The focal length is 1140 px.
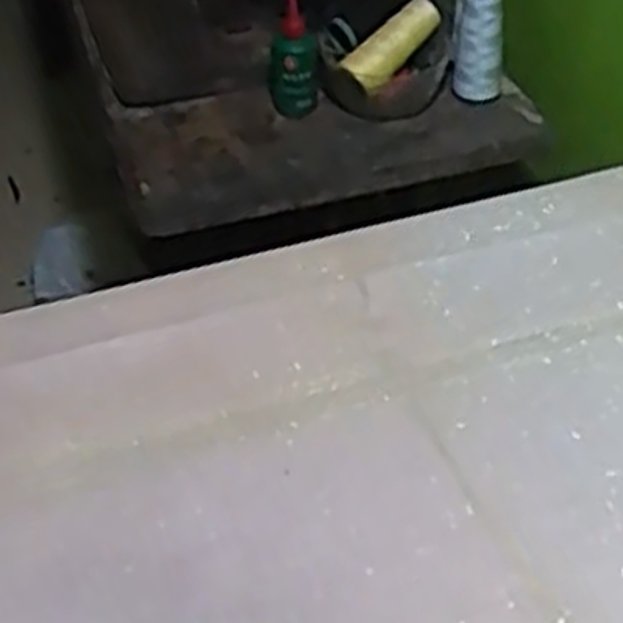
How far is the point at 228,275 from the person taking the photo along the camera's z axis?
0.889 meters

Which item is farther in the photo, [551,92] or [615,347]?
[551,92]

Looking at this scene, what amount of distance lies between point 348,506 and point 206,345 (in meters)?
0.182

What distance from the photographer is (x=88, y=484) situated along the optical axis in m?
0.765

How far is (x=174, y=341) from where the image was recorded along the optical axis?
33.66 inches

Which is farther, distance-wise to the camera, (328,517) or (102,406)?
(102,406)

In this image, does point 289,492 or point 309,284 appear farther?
point 309,284

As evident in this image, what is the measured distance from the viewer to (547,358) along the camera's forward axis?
0.822 meters

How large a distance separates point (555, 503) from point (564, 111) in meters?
0.457

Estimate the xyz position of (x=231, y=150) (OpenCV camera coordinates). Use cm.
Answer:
(-7.5, -15.1, 105.8)

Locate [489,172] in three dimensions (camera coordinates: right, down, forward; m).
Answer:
(0.163, -0.127, 1.029)

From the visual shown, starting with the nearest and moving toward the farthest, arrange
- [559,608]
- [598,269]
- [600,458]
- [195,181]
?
[559,608]
[600,458]
[598,269]
[195,181]

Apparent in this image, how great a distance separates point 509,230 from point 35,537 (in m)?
0.431

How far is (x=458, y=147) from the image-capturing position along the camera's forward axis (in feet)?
3.447

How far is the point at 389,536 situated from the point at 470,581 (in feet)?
0.186

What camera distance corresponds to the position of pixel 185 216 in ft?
3.181

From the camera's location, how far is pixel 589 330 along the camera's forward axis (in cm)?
84.2

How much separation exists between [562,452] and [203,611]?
0.255 m

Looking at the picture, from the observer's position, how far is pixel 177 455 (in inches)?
30.69

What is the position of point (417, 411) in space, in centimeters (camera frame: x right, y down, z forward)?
(7.3, 6.8, 79.0)

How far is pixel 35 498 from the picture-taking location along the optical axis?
75.9 cm

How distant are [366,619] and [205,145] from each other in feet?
1.697

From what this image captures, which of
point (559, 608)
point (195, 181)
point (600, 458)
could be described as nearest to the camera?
point (559, 608)
